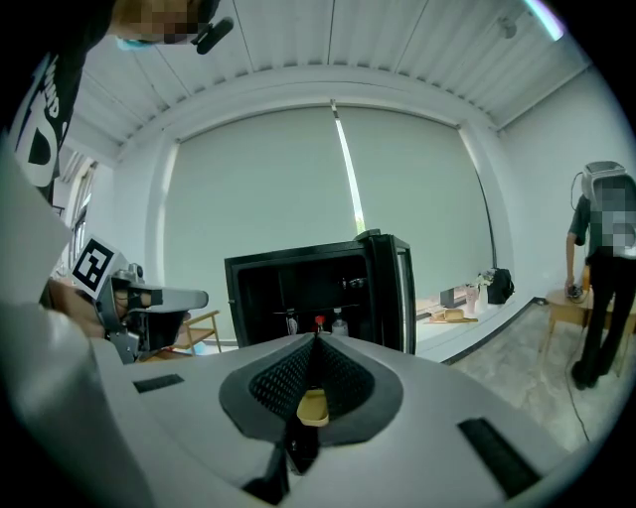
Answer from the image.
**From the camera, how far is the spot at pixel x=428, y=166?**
Around 47.5 inches.

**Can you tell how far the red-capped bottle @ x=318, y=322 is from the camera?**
The red-capped bottle @ x=318, y=322 sits about 17.3 inches away.

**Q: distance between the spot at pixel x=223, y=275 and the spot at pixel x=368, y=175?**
Estimated: 56.9 inches.

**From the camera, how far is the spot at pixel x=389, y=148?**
Looks like 46.7 inches.

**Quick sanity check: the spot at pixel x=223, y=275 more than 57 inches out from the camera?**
nope

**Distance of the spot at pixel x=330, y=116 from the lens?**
Depth: 46.1 inches.

